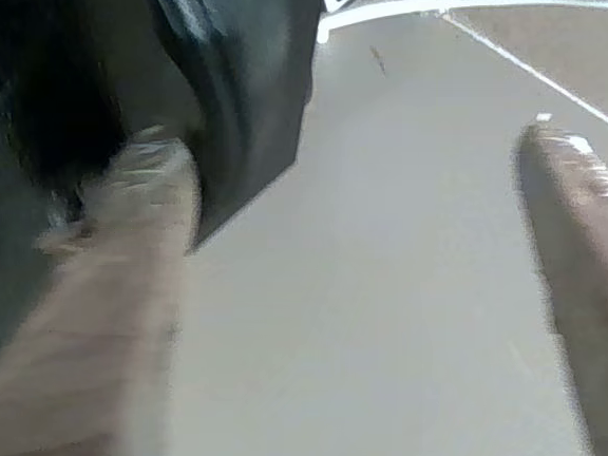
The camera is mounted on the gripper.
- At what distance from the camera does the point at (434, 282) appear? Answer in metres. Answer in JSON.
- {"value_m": 0.486}
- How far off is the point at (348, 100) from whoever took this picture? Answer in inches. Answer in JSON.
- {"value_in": 20.7}
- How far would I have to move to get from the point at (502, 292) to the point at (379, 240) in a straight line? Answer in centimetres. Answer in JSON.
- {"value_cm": 9.4}
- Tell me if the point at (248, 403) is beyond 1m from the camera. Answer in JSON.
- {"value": false}
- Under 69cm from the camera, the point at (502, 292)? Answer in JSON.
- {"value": true}
